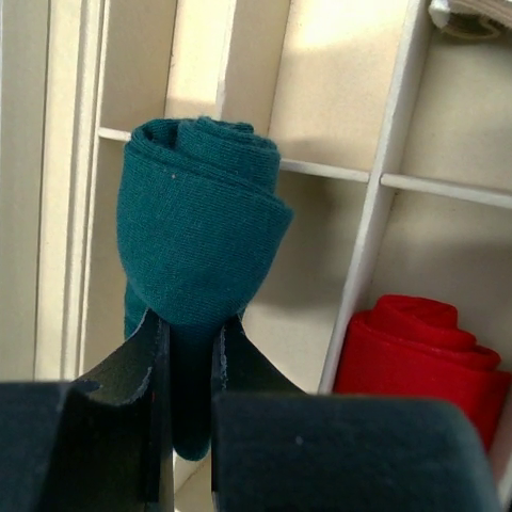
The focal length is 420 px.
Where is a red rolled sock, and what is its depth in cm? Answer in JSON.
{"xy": [424, 352], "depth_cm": 12.7}
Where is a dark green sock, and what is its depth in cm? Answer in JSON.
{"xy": [198, 225], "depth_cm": 10.6}
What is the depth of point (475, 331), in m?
0.155
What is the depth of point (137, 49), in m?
0.182
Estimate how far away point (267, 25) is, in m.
0.160
